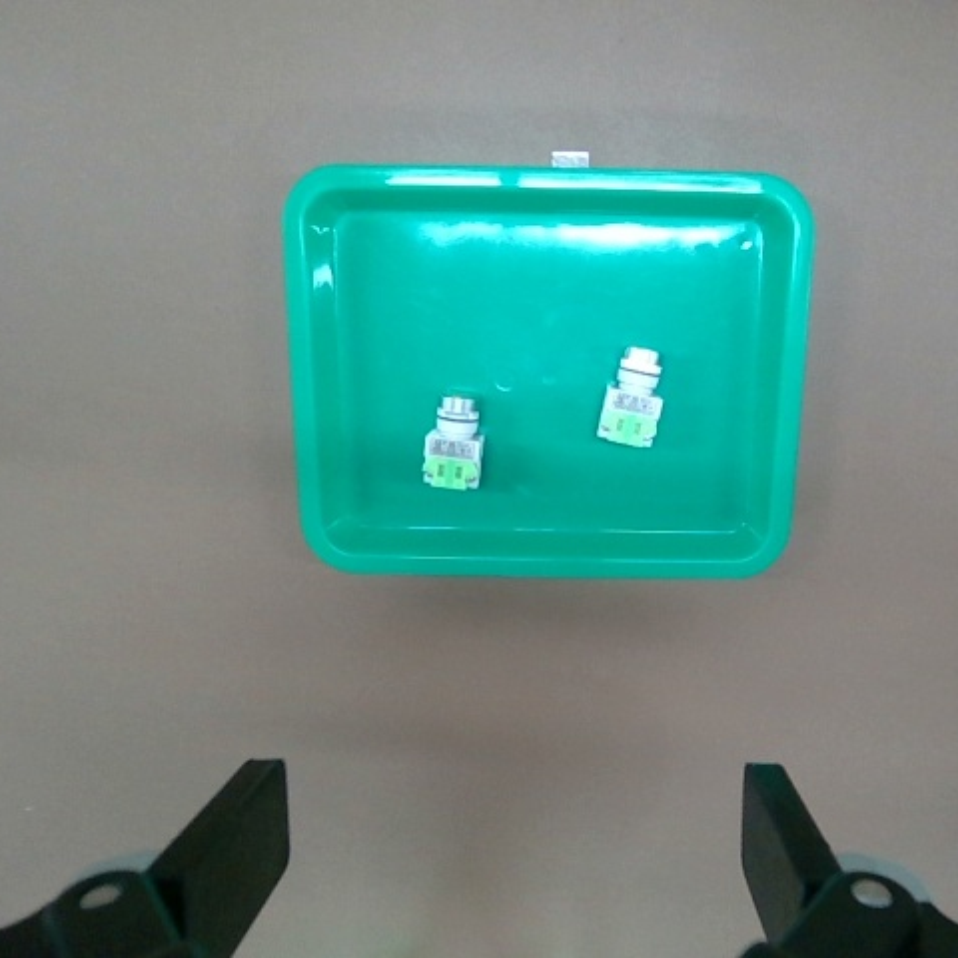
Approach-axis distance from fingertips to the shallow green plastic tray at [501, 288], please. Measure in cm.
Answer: 36.8 centimetres
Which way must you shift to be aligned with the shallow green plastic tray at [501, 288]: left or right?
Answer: left
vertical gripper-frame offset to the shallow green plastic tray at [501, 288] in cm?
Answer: up: 16.4 centimetres
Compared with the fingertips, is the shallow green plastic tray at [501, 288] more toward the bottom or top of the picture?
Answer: top
